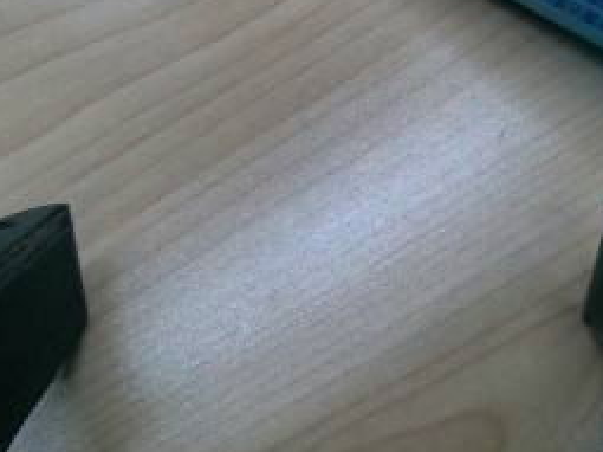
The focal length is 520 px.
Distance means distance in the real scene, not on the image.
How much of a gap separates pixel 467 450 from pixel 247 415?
0.040 meters

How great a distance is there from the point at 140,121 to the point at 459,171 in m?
0.072

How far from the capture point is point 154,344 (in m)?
0.097

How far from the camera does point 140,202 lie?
0.108m

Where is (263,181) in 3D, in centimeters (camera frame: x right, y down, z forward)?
(-0.8, -1.0, 11.1)

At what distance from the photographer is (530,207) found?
110 millimetres

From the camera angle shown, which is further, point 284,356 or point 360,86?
point 360,86

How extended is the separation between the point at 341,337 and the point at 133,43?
0.279 feet

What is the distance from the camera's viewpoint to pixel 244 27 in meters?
0.127

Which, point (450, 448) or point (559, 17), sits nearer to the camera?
point (450, 448)

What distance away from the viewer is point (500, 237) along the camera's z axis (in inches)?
4.21

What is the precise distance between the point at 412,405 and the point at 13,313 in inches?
2.68

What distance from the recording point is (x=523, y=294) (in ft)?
0.337

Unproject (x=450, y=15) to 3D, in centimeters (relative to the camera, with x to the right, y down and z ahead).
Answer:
(3.8, -5.3, 13.0)

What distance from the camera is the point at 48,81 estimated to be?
0.119 metres

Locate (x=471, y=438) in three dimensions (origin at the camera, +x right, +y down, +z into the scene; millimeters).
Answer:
(31, 39, 92)

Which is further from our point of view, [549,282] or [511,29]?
[511,29]

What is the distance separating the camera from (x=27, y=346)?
0.071m

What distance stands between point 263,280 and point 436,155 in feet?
0.155

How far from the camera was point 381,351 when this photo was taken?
3.85 inches

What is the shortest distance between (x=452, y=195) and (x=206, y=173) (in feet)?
0.174
